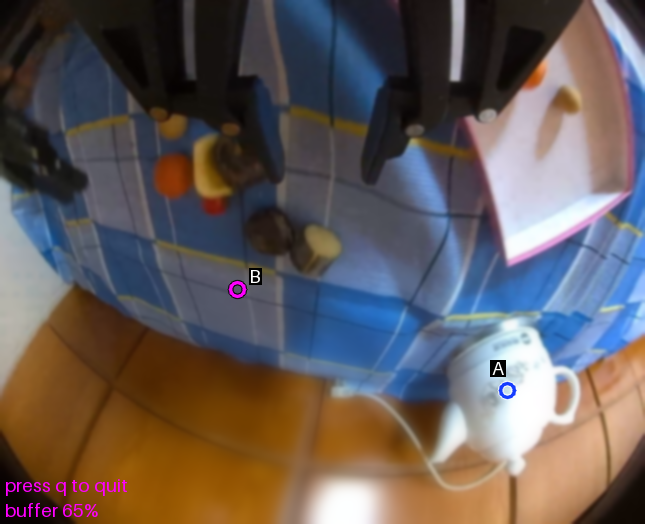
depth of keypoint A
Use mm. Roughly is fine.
176 mm or so.
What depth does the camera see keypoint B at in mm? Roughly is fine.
I'd say 275 mm.
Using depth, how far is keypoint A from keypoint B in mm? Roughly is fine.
It comes to 332 mm.
